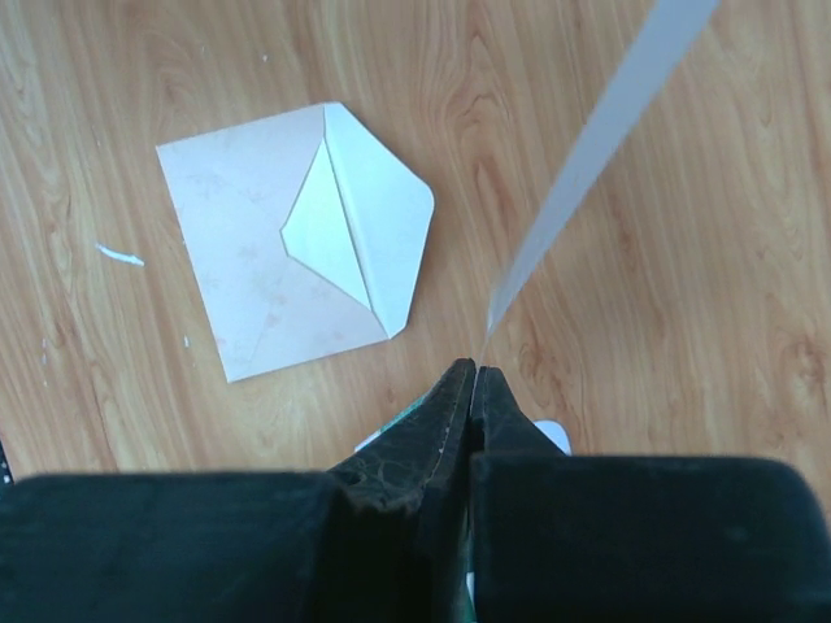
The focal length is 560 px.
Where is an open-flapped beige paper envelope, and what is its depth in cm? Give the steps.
Position in the image: (303, 207)
Edges: (192, 264), (432, 199)
Span in the image = sqrt((432 - 192)^2 + (264 - 199)^2) = 249 px
Actual span ≈ 16.5 cm
Distance = focal length * actual span / span in the image = 560 * 16.5 / 249 = 37.1 cm
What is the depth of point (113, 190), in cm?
36.3
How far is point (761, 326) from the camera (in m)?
0.390
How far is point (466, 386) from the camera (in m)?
0.127
